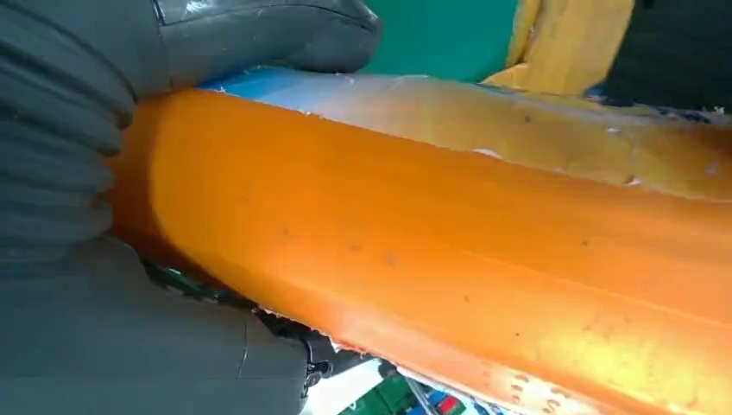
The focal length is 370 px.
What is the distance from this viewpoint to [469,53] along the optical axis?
0.326m

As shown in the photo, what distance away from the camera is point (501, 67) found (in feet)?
1.198

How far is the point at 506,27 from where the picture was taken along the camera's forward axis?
33.0 centimetres

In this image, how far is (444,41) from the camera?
0.300 m

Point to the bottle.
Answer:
(448, 250)

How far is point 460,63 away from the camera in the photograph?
1.077 feet
